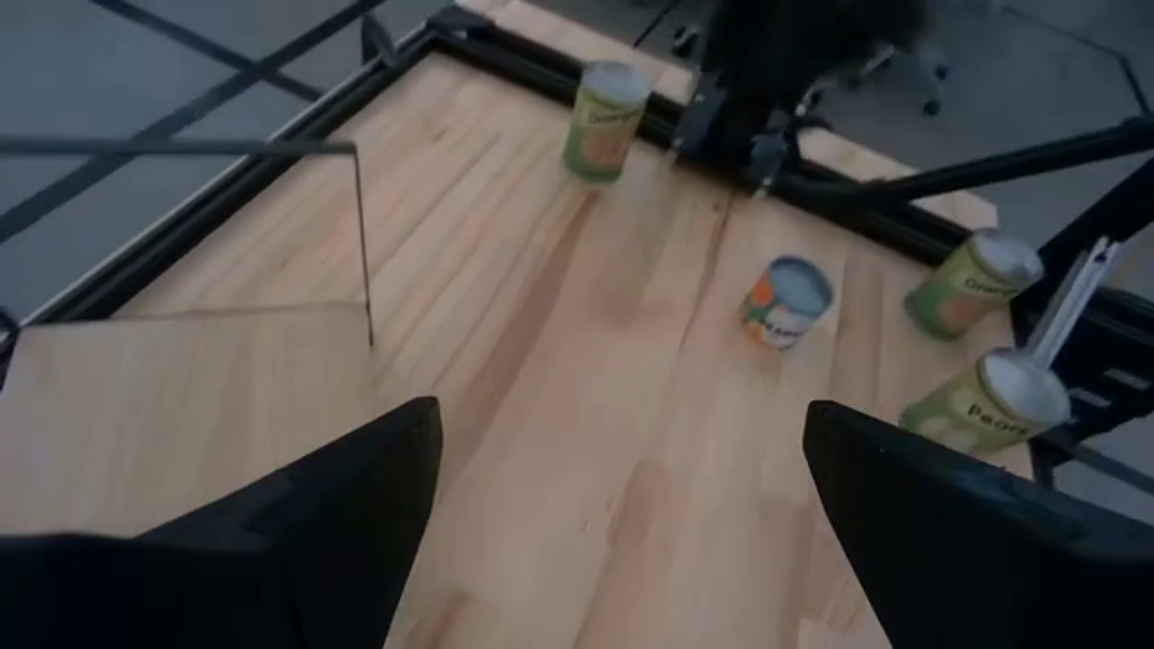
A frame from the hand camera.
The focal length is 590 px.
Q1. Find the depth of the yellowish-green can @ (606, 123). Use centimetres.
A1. About 56 cm

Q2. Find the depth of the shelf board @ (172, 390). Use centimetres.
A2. About 35 cm

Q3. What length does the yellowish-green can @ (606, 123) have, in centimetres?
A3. About 11 cm

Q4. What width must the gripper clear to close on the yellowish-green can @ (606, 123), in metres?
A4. About 0.06 m

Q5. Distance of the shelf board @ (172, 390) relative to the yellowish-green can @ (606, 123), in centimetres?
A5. About 42 cm

